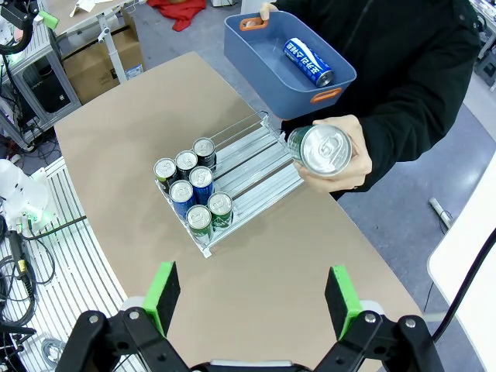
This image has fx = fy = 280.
Q1. In pixel coordinates with the origin at the top-left and y increasing downward, which has the larger y value: the green can at 219,201 or the blue can at 305,58?
A1. The green can.

Q2. If someone looked at this image through the back of the sheet, on which side of the blue can at 305,58 would they see the green can at 219,201, left or right?
A2. Right.

Q3. Is a small cleared corner of the counter enough for the blue tub at 271,81 if it's enough for the green can at 219,201?
A3. No.

Q4. Which of the blue can at 305,58 or the green can at 219,201 would come nearer the other if slid leftward in the camera's view?
A4. The blue can.

